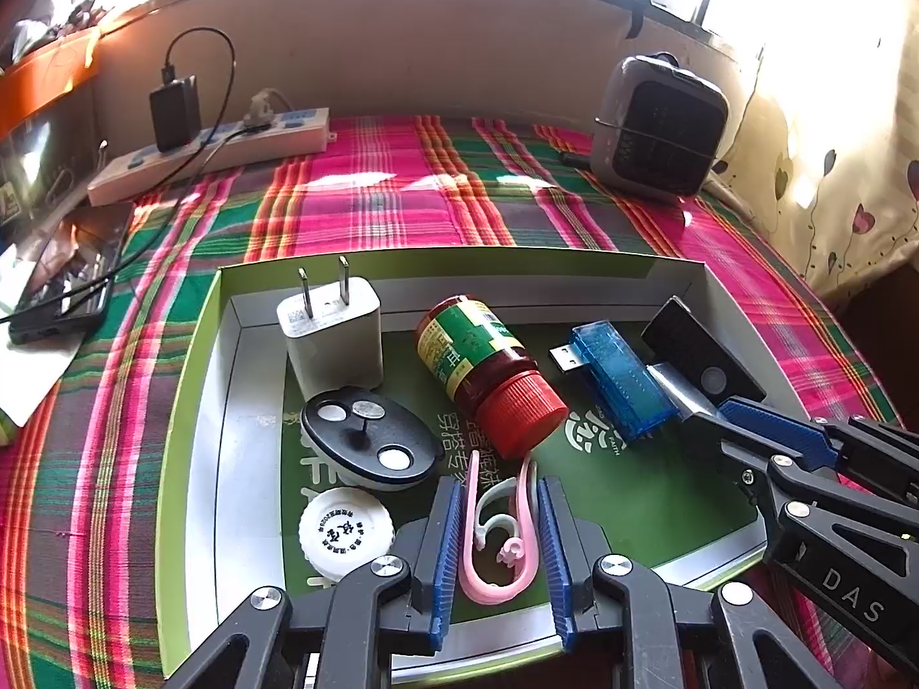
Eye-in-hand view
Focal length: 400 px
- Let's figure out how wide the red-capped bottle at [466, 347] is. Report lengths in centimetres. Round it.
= 3
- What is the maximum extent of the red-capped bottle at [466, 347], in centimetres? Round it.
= 6
